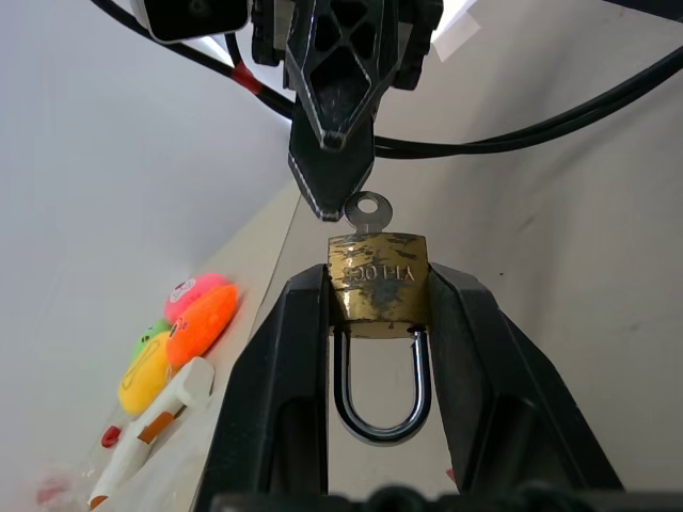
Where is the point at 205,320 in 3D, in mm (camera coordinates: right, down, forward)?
(-149, 69, 460)

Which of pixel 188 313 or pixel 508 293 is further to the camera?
pixel 188 313

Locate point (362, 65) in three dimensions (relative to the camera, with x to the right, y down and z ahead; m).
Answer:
(0.005, -0.045, 0.098)

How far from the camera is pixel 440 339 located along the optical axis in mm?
85

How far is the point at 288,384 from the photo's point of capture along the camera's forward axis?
2.41 inches

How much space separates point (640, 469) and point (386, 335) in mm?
82

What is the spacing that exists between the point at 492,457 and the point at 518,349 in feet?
0.06

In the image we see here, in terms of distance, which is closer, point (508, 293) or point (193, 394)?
point (508, 293)

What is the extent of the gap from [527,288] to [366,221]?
0.352 ft

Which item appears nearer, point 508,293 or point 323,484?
point 323,484

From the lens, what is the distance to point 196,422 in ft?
1.18

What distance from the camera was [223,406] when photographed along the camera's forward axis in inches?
2.40

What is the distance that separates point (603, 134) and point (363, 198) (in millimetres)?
165

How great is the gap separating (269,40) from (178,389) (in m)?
0.35

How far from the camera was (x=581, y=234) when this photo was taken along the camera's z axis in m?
0.18

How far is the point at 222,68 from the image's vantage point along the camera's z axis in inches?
7.42

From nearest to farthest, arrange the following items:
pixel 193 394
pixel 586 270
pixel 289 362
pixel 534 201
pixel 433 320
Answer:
pixel 289 362 → pixel 433 320 → pixel 586 270 → pixel 534 201 → pixel 193 394

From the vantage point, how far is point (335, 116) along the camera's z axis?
95 millimetres

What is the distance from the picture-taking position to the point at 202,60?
183 mm

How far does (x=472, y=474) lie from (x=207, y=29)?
0.570 feet

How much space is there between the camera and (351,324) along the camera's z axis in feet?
0.29

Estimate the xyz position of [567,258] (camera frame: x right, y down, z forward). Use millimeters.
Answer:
(94, 0, 174)

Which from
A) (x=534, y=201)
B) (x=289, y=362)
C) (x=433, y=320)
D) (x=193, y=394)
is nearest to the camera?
(x=289, y=362)
